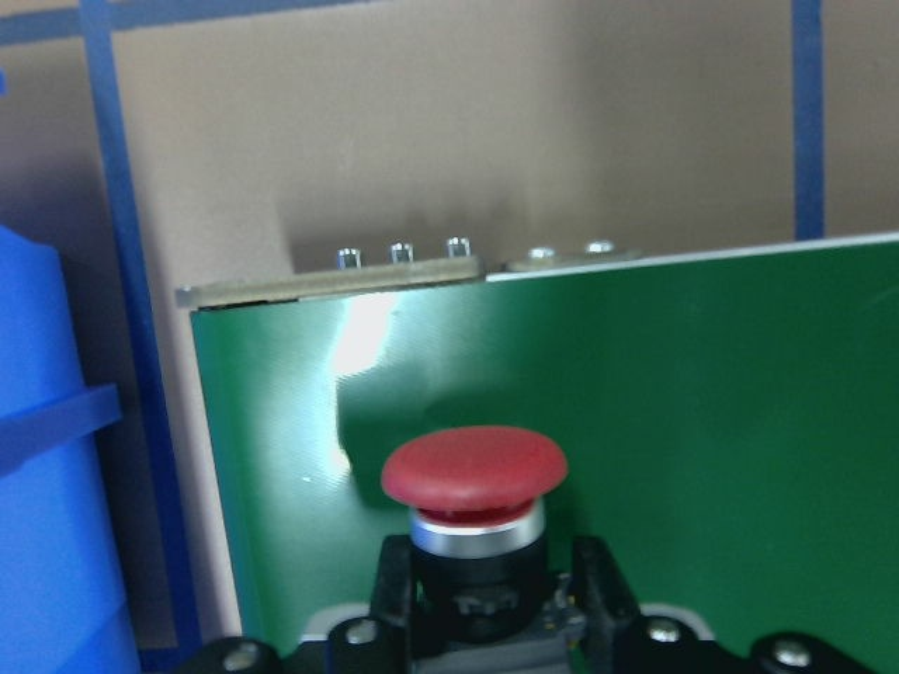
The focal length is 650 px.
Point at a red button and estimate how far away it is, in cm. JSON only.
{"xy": [457, 473], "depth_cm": 14.1}
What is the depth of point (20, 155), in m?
0.234
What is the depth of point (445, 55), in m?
0.222
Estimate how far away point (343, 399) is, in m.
0.170
